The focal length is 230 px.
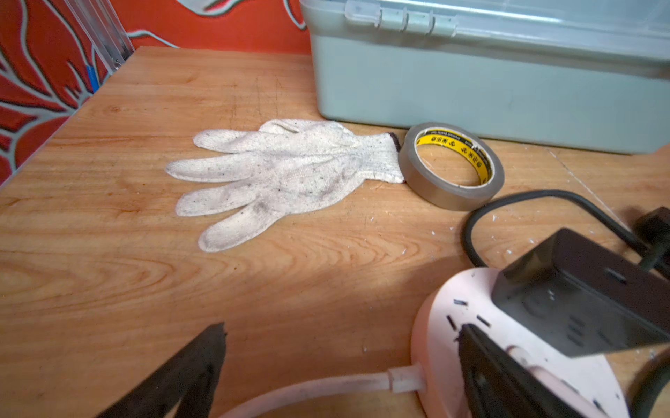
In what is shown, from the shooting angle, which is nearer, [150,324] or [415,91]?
[150,324]

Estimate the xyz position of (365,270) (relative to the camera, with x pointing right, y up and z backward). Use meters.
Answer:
(0.020, -0.047, -0.175)

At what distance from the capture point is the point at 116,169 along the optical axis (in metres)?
0.212

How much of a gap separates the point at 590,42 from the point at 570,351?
21.1cm

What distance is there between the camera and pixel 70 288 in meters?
0.153

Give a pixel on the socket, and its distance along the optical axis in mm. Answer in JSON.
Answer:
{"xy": [435, 318], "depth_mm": 134}

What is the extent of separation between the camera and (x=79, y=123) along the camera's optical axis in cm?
24.3

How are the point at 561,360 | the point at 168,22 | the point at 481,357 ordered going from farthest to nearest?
1. the point at 168,22
2. the point at 561,360
3. the point at 481,357

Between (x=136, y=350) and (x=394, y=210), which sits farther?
(x=394, y=210)

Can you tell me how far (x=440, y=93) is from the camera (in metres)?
0.231

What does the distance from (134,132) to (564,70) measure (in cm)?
41.1

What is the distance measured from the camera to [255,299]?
158mm

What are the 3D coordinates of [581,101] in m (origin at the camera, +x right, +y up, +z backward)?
(0.237, 0.093, -0.228)

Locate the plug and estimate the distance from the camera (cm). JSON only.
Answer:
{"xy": [580, 288], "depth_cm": 10.0}

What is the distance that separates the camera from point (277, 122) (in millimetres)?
246

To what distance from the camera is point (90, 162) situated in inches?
8.43

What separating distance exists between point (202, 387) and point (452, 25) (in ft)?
0.797

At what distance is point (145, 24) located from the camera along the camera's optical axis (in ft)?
1.181

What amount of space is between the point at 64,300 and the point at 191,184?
10.4 cm
